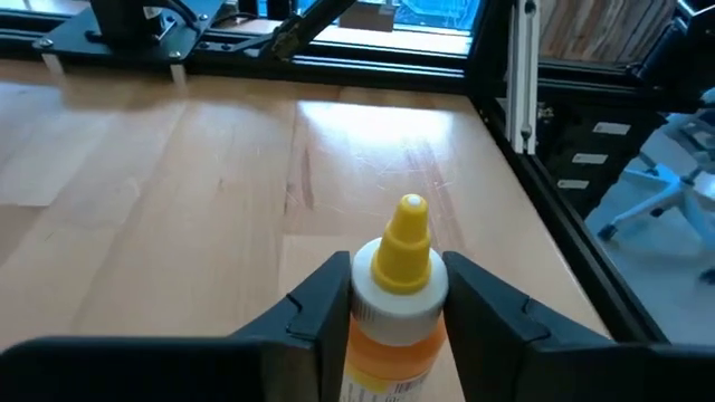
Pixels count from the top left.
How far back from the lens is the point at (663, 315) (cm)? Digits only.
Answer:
124.2
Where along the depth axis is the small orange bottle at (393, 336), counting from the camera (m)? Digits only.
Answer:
0.091
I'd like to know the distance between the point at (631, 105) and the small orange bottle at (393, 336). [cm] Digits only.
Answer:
47.5
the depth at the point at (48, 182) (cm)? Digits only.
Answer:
23.2
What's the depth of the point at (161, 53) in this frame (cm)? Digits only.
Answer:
33.2
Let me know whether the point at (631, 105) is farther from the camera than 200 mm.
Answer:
yep
